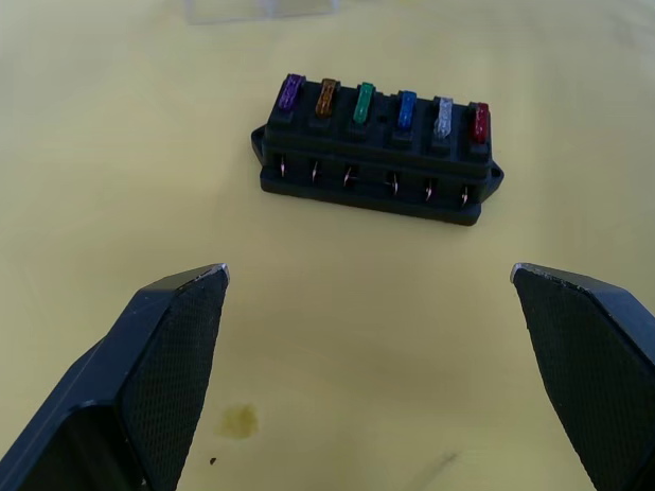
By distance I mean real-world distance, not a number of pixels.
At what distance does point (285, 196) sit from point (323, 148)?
0.030 m

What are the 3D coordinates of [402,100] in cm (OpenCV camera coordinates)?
(3.0, -5.9, 16.7)

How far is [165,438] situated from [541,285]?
78mm

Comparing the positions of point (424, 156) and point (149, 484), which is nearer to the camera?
point (149, 484)

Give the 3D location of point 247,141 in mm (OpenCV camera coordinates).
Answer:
(-38, -50, 199)

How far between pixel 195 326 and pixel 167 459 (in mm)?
23

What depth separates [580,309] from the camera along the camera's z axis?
74 millimetres

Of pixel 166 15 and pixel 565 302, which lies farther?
pixel 166 15

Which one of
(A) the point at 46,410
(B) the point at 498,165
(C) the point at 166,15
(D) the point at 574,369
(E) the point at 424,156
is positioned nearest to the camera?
(A) the point at 46,410

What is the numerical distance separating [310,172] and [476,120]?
0.227 feet

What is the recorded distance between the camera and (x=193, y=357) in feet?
0.259

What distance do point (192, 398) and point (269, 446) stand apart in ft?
0.175

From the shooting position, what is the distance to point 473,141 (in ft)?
0.525

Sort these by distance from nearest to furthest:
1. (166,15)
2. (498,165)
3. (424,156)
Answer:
(424,156) < (498,165) < (166,15)

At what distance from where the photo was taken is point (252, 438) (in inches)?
4.83

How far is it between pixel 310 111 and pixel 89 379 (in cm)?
13.6

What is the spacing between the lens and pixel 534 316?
0.301 ft

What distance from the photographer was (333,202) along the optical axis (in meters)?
0.178

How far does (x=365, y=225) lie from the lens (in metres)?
0.177

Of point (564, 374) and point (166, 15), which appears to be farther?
point (166, 15)

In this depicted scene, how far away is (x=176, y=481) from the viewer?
0.071 meters

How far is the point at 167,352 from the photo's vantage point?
0.067 metres

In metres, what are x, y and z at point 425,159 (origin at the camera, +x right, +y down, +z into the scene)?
(0.038, -0.033, 0.161)
